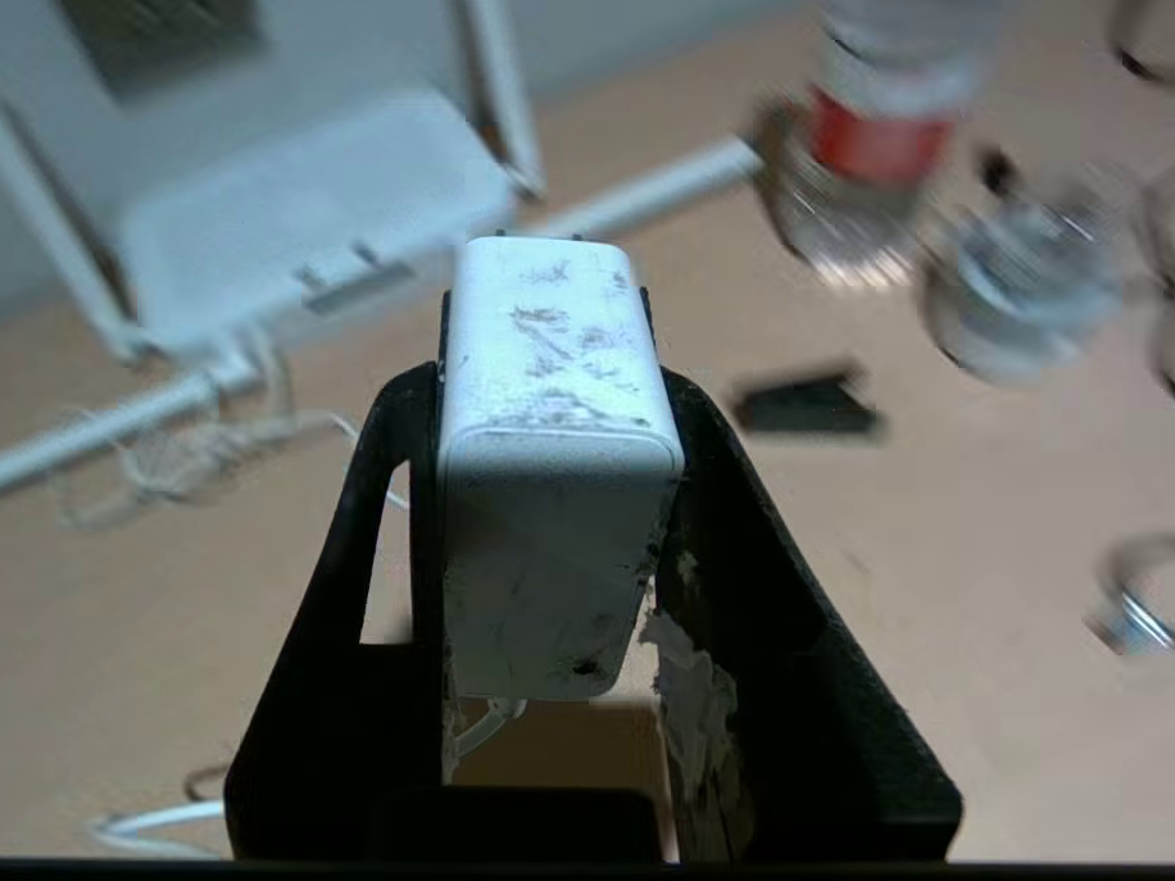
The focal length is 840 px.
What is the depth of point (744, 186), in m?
0.46
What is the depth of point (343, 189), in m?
0.46
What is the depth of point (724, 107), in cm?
50.0
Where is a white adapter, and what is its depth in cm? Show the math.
Position in the image: (559, 449)
Endpoints: (437, 463), (678, 476)
Size in pixels = √((678 - 437)² + (476 - 463)²) = 241 px
Real size ≈ 2.8 cm
Distance from the camera = focal length · real size / size in pixels = 840 · 2.8 / 241 = 9.8 cm
